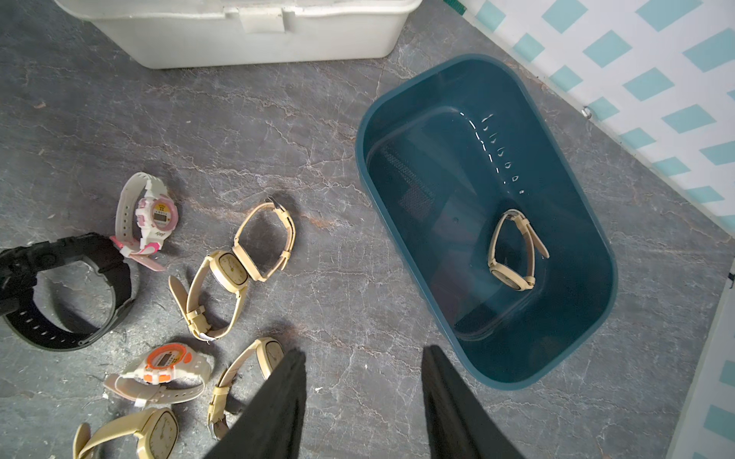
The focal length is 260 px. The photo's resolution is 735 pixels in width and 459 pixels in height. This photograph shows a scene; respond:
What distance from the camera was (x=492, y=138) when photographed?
10.64 inches

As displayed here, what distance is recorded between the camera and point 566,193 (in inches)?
9.13

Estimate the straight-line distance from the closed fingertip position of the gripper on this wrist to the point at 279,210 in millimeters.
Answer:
166

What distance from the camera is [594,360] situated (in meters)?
0.286

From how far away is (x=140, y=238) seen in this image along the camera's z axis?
22.6 cm

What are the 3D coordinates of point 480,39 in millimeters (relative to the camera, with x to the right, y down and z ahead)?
(138, -198, 299)

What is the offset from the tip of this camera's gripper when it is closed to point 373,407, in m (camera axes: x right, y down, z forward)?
(0.010, 0.114, 0.150)

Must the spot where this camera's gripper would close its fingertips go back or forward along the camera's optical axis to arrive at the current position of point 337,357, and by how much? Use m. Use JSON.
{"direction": "forward", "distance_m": 0.149}

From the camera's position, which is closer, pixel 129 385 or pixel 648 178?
pixel 129 385

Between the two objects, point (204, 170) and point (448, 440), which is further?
point (204, 170)

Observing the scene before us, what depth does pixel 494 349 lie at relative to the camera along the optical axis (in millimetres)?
244

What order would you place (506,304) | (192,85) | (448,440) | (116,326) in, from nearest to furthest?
(448,440) < (116,326) < (192,85) < (506,304)

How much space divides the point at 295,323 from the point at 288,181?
12.6cm

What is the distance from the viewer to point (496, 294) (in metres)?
0.270

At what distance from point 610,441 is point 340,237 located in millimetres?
362

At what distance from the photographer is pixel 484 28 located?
331 mm

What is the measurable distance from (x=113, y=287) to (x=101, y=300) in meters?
0.037

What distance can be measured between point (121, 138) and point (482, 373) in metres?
0.359

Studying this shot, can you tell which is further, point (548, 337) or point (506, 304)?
point (506, 304)

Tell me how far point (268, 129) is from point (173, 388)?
23.2cm

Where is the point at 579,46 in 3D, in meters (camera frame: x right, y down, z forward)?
(0.247, -0.187, 0.291)

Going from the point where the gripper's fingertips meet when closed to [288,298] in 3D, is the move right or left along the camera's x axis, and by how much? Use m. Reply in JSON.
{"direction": "left", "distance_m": 0.070}

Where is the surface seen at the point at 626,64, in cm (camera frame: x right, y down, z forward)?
(28.9, -16.1, 28.0)

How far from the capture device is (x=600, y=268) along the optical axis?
230mm

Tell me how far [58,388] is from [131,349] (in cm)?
5.7

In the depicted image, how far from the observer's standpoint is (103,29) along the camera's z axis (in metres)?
0.189

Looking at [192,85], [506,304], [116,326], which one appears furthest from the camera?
[506,304]
